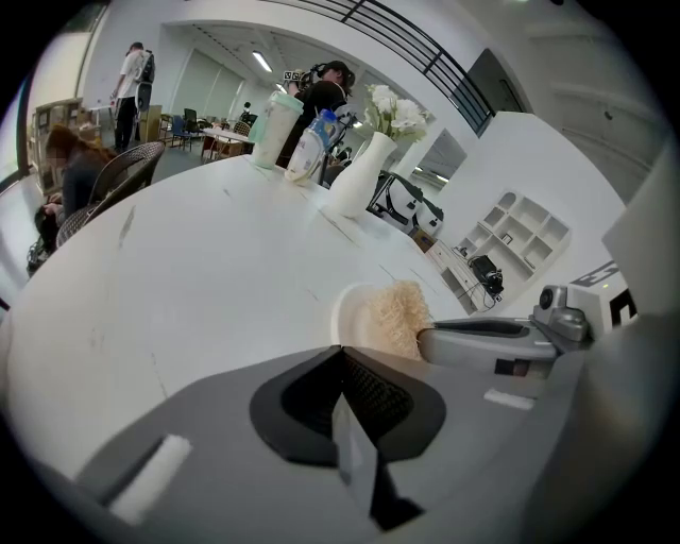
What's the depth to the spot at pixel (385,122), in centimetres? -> 26.4 centimetres
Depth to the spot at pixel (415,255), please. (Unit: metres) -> 0.494 metres
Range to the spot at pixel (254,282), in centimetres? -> 12.8 centimetres
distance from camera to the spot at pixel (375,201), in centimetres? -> 206.9 centimetres
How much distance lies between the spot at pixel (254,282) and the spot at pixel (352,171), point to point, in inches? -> 12.6 inches
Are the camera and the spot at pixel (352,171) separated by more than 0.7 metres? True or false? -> false
